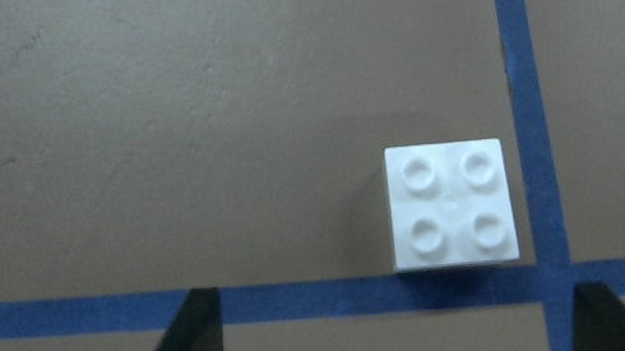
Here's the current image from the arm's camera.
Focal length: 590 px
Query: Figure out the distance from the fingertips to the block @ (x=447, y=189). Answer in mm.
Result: Estimated at 34 mm.
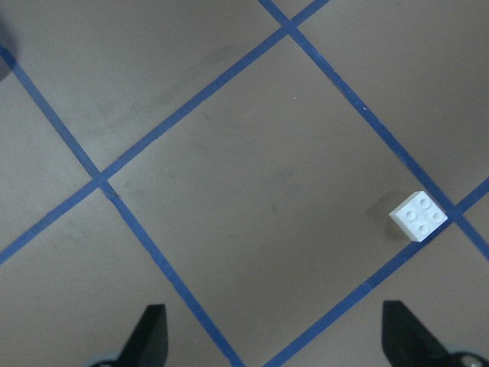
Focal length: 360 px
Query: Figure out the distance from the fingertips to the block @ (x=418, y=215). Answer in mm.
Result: Estimated at 204 mm.
